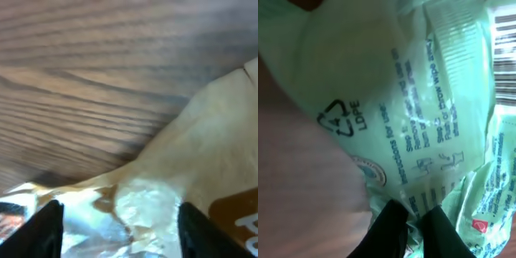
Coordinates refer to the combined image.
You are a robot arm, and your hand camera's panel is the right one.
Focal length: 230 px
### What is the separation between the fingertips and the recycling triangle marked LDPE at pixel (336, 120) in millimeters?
48mm

